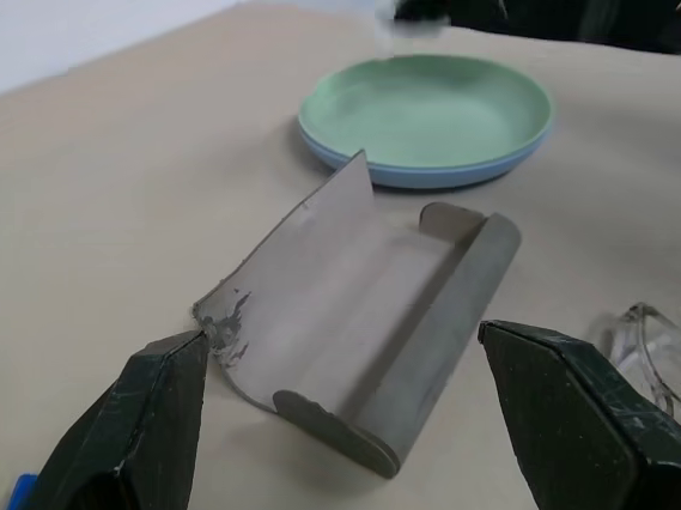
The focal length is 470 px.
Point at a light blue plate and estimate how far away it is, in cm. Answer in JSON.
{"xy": [437, 120], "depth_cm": 35.8}
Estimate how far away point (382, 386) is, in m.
0.166
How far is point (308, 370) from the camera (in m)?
0.202
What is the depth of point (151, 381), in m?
0.072
